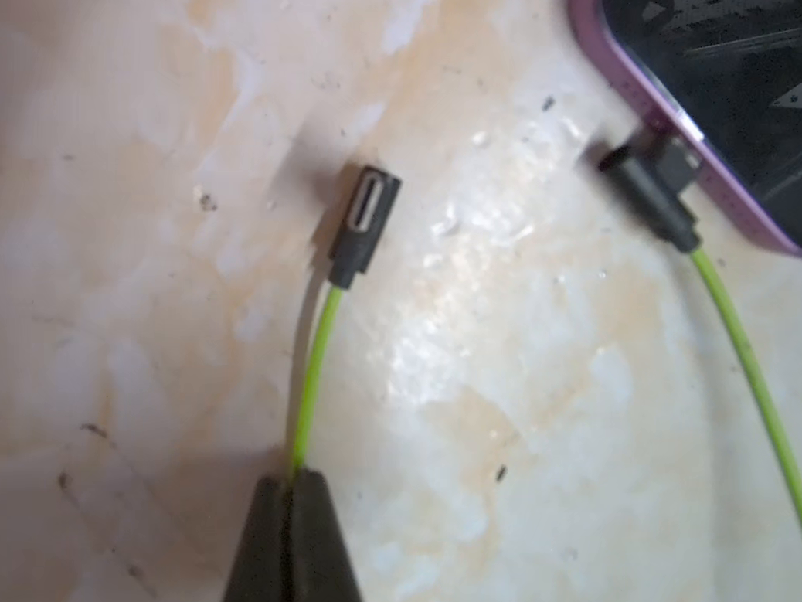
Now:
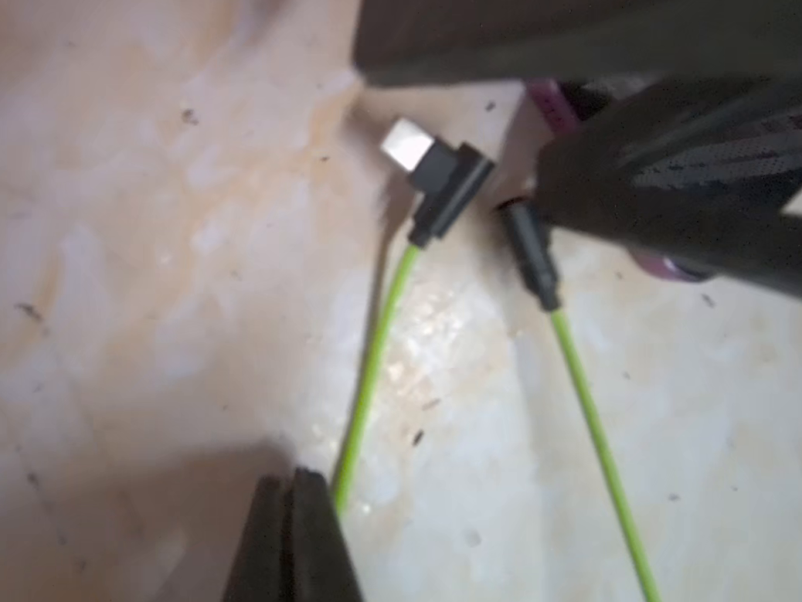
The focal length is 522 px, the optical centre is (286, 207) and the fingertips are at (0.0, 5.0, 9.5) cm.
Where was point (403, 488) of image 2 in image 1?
[491, 522]
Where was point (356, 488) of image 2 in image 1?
[442, 531]
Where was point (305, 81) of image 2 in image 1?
[326, 131]
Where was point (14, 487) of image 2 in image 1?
[118, 581]
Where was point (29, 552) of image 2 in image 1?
out of view
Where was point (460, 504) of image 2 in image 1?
[553, 526]
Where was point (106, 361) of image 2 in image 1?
[175, 460]
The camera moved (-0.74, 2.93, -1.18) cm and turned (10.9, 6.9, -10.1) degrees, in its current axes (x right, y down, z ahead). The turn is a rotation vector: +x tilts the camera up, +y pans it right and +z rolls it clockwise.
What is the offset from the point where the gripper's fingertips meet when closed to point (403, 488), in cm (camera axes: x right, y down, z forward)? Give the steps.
Match in image 1: (491, 522)
Lens distortion: small
With the camera's turn undone = (491, 522) rotated by (-10.9, -6.9, 10.1) degrees = (374, 693)
Disparity in y = 693 - 488 = 205 px
Pixels from centre = 693 - 207 = 486 px
Depth = (focal length · move down - pixels from centre · move ahead) / disparity = (522 · 2.93 - 486 · (-1.18)) / 205 = (1529.46 - (-573.48)) / 205 = 2102.94 / 205 = 10.3 cm
Right of the camera ≈ 2.3 cm
Down from the camera ≈ 5.2 cm
Offset = (right, down, depth) - fingertips = (2.3, 5.2, 10.3) - (0.0, 5.0, 9.5) = (2.3, 0.2, 0.8) cm
Would the fingertips close on that exact spot? maybe
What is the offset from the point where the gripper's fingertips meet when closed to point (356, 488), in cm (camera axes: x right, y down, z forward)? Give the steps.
Match in image 1: (442, 531)
Lens distortion: small
With the camera's turn undone = (442, 531) rotated by (-10.9, -6.9, 10.1) degrees = (319, 699)
Disparity in y = 699 - 488 = 211 px
Pixels from centre = 699 - 207 = 492 px
Depth = (focal length · move down - pixels from centre · move ahead) / disparity = (522 · 2.93 - 492 · (-1.18)) / 211 = (1529.46 - (-580.56)) / 211 = 2110.02 / 211 = 10.0 cm
Right of the camera ≈ 1.3 cm
Down from the camera ≈ 5.0 cm
Offset = (right, down, depth) - fingertips = (1.3, 5.0, 10.0) - (0.0, 5.0, 9.5) = (1.3, 0.0, 0.5) cm
Would the fingertips close on that exact spot? yes
